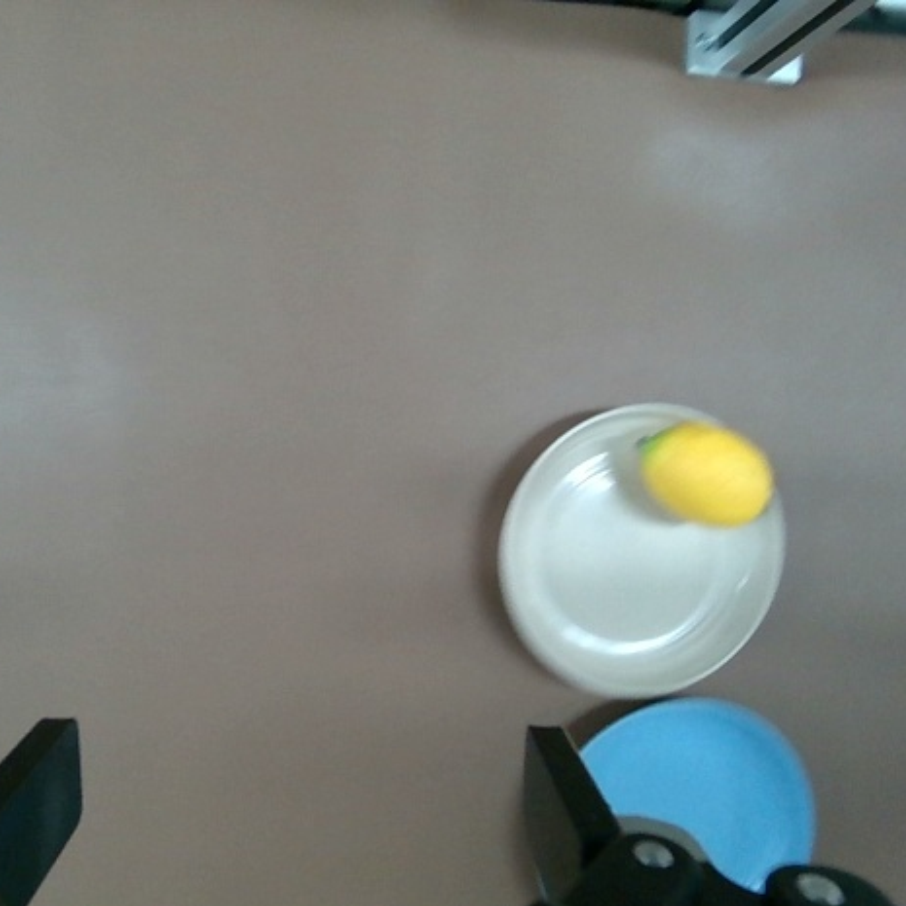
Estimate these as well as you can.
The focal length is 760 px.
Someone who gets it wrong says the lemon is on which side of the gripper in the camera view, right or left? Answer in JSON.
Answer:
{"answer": "left"}
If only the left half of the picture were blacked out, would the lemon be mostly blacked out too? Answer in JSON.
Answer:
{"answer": "no"}
